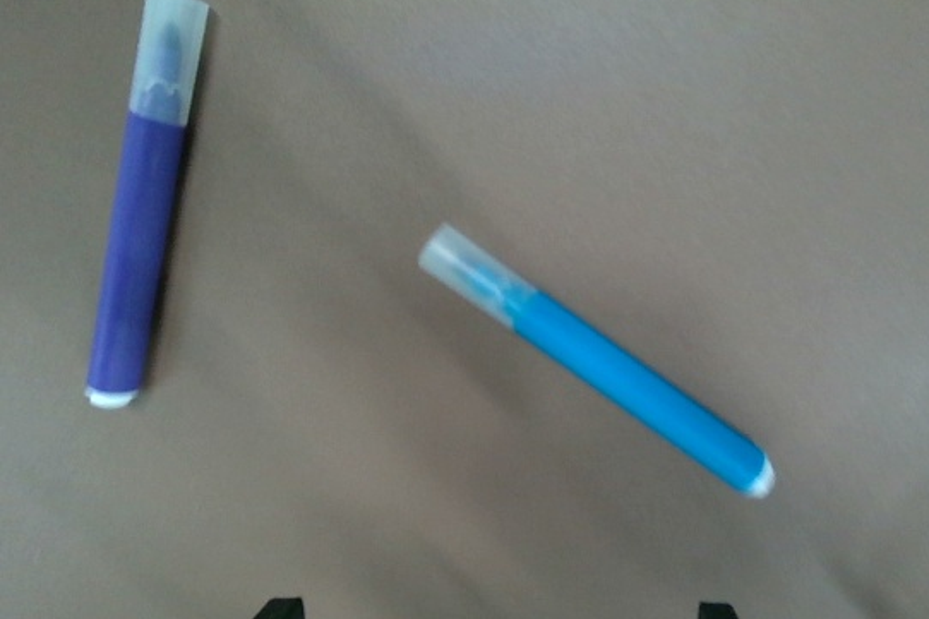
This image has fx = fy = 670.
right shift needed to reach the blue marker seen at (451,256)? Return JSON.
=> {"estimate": false}
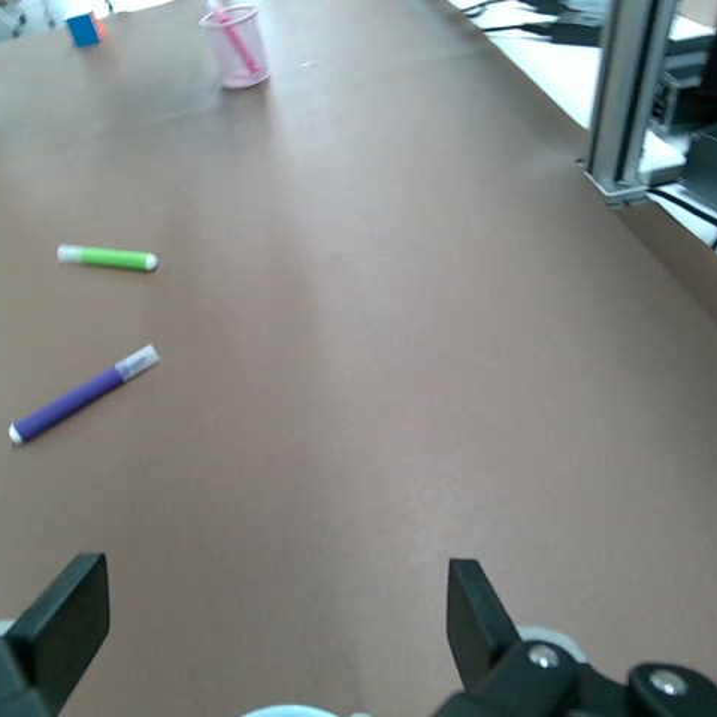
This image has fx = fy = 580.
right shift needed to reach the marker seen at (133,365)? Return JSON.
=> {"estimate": false}
